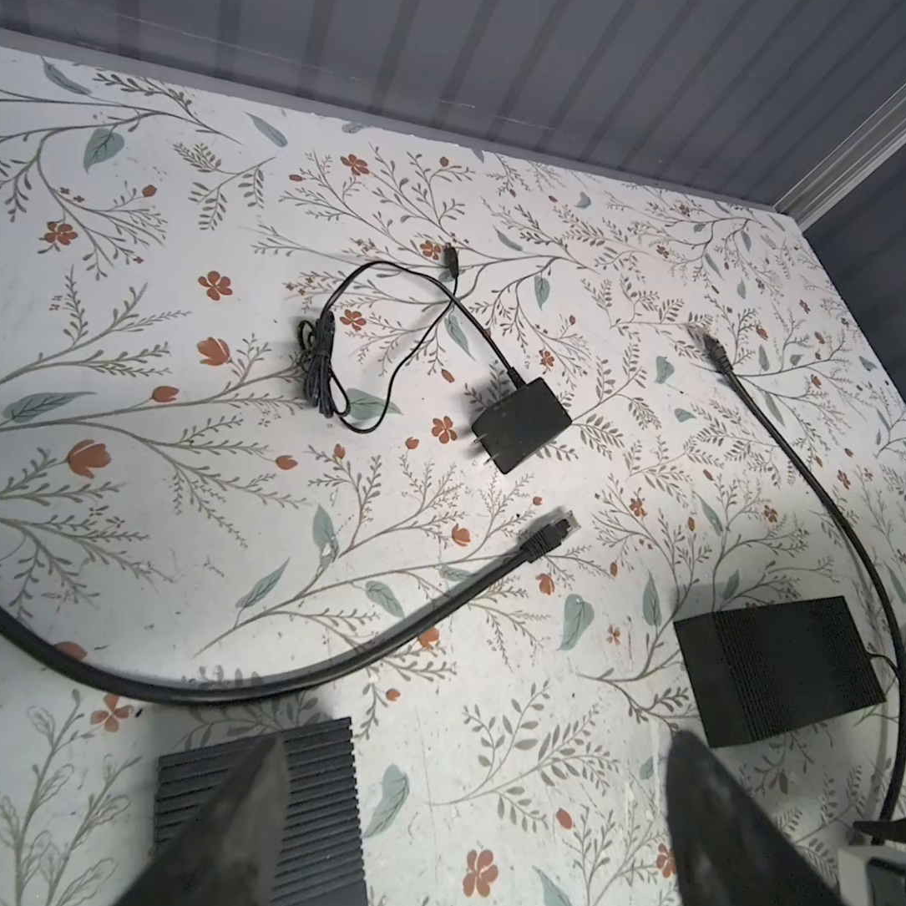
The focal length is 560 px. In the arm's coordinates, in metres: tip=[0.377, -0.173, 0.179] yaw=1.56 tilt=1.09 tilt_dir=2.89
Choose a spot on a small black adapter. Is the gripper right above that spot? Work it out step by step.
Small black adapter: at (522, 421)
Where the gripper would land: (304, 802)
Error right in the picture ≈ 0.096 m
Error up in the picture ≈ 0.179 m
Picture right, in the arm's axes = (cos(yaw), sin(yaw)) = (cos(1.56), sin(1.56)) = (0.011, 1.000)
Picture up, in the arm's axes = (-sin(yaw), cos(yaw)) = (-1.000, 0.011)
Move = error right * picture right + error up * picture up = 0.096 * (0.011, 1.000) + 0.179 * (-1.000, 0.011) = (-0.178, 0.098) m
Target = tip + move = (0.377, -0.173) + (-0.178, 0.098) = (0.199, -0.075) m
Length of the move = sqrt((-0.178)^2 + 0.098^2) = 0.203 m
Lined up (within 0.02 m)? 0.203 >= 0.02, so no
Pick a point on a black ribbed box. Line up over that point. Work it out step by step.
Black ribbed box: at (778, 665)
Where the gripper would land: (304, 802)
Error right in the picture ≈ 0.269 m
Error up in the picture ≈ 0.069 m
Picture right, in the arm's axes = (cos(yaw), sin(yaw)) = (cos(1.56), sin(1.56)) = (0.011, 1.000)
Picture up, in the arm's axes = (-sin(yaw), cos(yaw)) = (-1.000, 0.011)
Move = error right * picture right + error up * picture up = 0.269 * (0.011, 1.000) + 0.069 * (-1.000, 0.011) = (-0.066, 0.270) m
Target = tip + move = (0.377, -0.173) + (-0.066, 0.270) = (0.311, 0.097) m
Length of the move = sqrt((-0.066)^2 + 0.270^2) = 0.278 m
Lined up before the move (within 0.02 m)? 0.278 >= 0.02, so no
